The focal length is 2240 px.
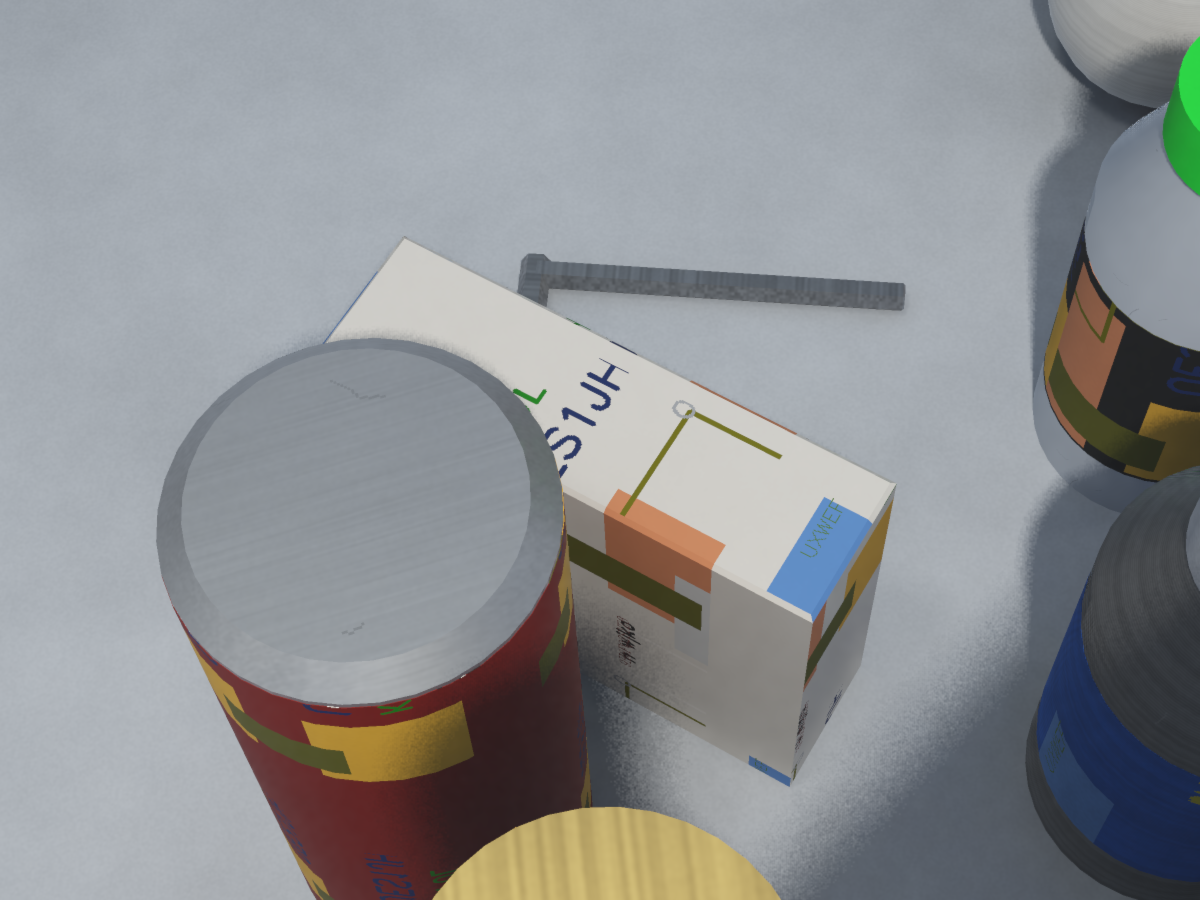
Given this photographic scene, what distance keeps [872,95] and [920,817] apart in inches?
6.33

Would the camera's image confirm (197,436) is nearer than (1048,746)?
Yes

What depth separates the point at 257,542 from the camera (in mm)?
285

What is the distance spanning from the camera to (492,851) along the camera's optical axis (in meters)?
0.165

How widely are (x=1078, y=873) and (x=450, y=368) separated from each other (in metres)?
0.170

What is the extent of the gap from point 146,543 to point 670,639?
0.115 m

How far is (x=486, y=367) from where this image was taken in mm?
362

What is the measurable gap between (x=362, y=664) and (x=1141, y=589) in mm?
124

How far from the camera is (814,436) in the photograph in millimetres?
442

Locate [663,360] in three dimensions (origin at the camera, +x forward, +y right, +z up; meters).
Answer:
(0.451, 0.013, 0.018)

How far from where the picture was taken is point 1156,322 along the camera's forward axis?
14.74 inches

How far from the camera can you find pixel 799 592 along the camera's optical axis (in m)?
0.342

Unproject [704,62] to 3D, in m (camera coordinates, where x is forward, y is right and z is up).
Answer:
(0.485, 0.023, 0.084)

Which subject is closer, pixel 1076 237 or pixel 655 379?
pixel 655 379

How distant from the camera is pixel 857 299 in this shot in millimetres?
451

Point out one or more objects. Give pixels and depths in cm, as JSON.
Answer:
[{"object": "can", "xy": [382, 608], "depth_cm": 28.0}, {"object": "hex key", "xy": [704, 285], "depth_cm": 45.2}]

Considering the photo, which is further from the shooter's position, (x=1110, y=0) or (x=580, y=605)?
(x=1110, y=0)

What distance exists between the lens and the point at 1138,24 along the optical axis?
17.33 inches
